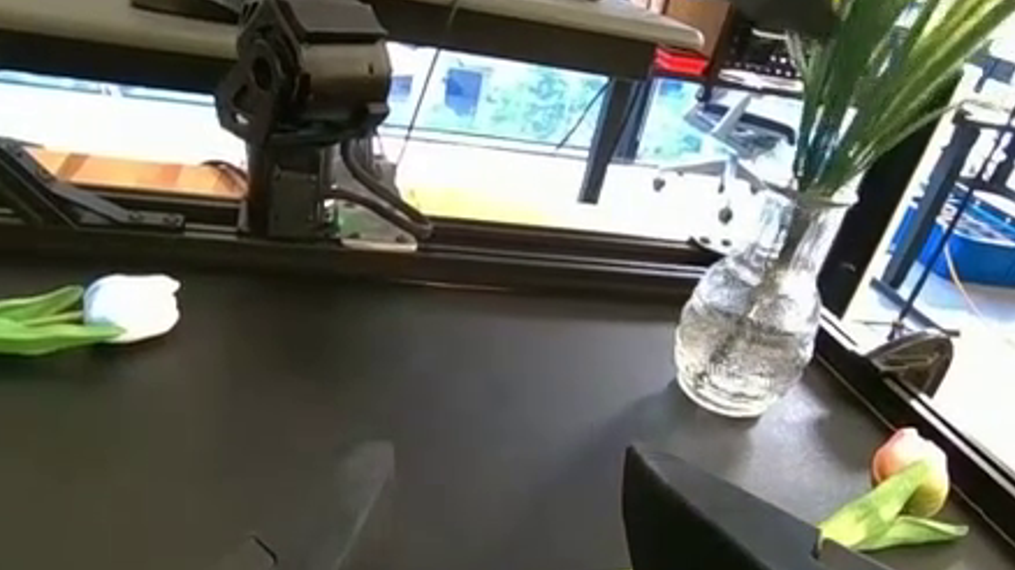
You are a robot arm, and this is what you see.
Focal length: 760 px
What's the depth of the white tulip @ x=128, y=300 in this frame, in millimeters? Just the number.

380

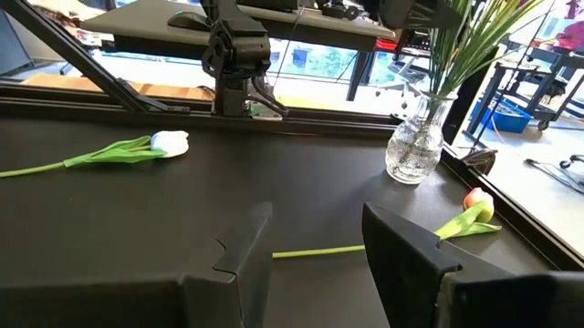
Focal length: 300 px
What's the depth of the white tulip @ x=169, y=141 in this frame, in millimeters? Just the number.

380

